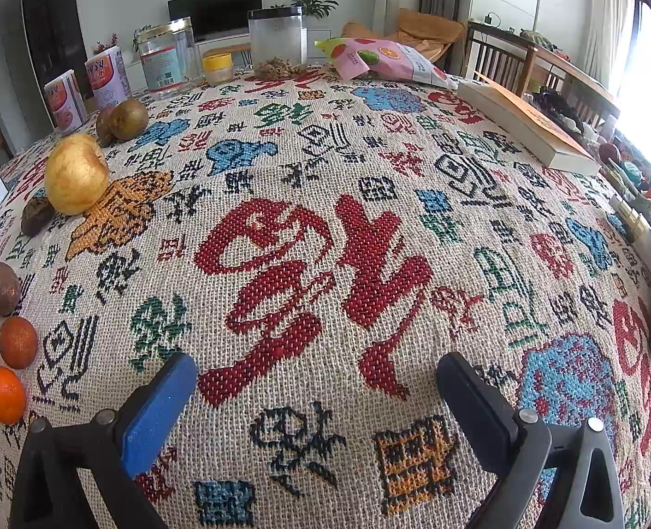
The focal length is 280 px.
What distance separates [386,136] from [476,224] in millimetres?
120

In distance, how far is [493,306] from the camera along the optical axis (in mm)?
129

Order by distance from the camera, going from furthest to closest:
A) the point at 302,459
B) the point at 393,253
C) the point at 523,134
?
the point at 523,134, the point at 393,253, the point at 302,459

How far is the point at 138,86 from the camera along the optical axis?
1947 millimetres

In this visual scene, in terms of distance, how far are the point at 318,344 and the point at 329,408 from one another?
0.03 meters

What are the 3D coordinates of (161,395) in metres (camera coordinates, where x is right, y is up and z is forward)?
(-0.053, -0.042, 0.074)

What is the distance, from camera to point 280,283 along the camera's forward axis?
0.446 ft

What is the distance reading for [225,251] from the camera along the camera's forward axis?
0.15 m

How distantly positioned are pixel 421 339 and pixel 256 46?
440 mm

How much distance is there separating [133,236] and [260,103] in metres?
0.22

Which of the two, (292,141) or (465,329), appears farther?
(292,141)

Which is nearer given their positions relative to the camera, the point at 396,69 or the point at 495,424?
the point at 495,424

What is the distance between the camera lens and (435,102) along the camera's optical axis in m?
0.31

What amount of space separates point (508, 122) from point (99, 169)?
43.7cm

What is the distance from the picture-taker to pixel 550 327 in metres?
0.12

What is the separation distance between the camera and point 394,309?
12.9cm

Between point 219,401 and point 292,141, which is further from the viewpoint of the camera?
point 292,141

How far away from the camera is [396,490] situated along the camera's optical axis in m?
0.08

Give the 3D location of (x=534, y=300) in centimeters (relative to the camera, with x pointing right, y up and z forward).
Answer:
(12.1, -2.0, 13.2)

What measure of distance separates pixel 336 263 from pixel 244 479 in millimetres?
109

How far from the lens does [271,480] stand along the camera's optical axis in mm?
82

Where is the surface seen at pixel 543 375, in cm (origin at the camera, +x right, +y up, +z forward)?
(11.1, -5.4, 10.4)

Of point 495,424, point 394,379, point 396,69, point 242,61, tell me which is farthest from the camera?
point 242,61
